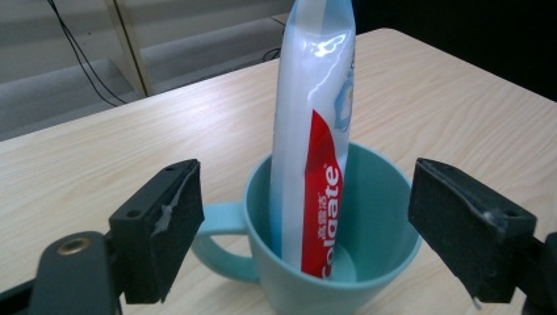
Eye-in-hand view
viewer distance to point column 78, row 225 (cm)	23.3
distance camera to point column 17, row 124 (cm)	128.3
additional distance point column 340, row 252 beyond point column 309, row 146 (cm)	8.2
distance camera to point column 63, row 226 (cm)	23.2
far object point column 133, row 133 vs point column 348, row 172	point column 133, row 133
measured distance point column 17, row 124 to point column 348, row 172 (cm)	165.9
